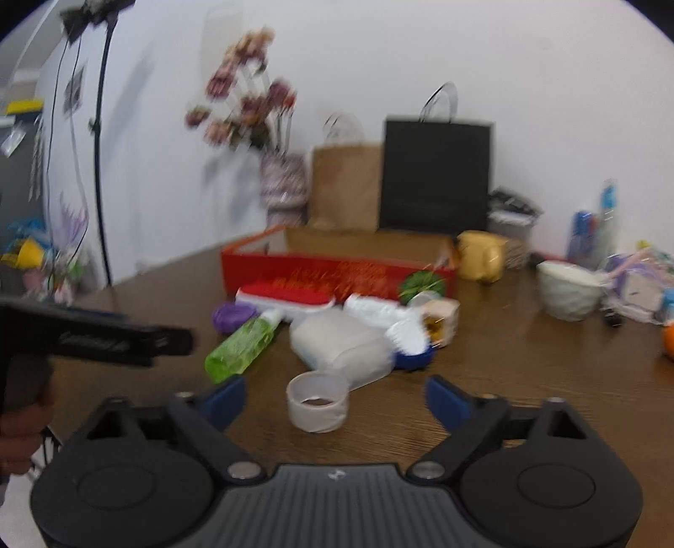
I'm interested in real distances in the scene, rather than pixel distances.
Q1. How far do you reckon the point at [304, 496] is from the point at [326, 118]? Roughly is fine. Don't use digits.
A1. Ninety centimetres

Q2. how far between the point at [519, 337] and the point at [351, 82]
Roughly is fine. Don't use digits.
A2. Seventy-six centimetres

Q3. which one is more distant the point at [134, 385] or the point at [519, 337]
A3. The point at [519, 337]

